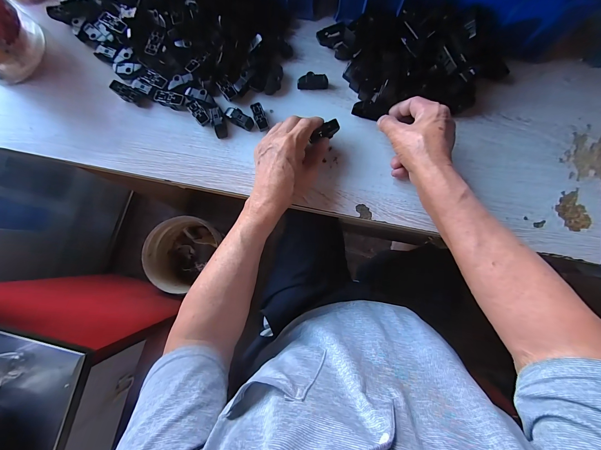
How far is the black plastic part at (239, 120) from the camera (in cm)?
39.9
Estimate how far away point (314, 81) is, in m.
0.398
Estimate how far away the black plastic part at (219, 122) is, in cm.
39.9
